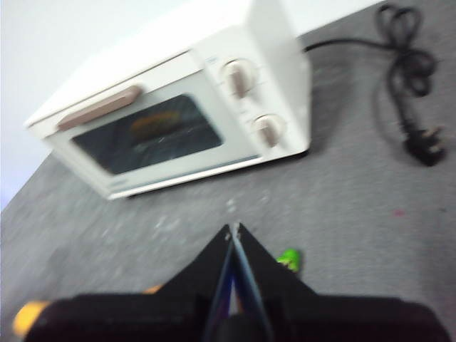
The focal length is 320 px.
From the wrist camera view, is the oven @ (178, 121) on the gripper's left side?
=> Yes
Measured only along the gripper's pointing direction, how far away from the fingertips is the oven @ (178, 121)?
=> Around 0.286 metres forward.
